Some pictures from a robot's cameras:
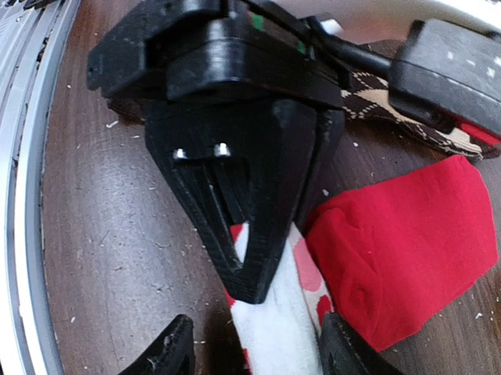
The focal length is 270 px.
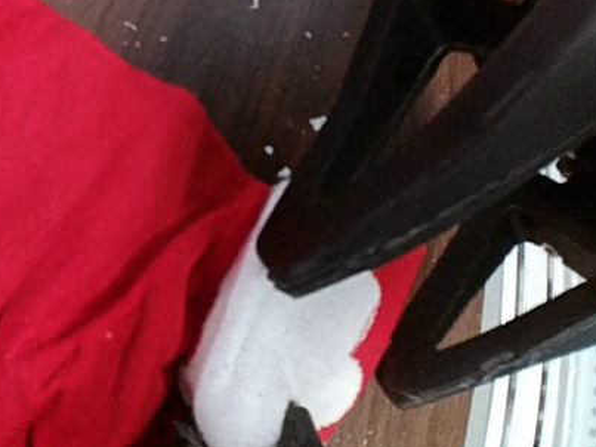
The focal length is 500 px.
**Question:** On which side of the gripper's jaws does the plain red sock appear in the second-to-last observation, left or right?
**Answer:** Right

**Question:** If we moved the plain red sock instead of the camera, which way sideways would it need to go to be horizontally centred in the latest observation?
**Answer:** Right

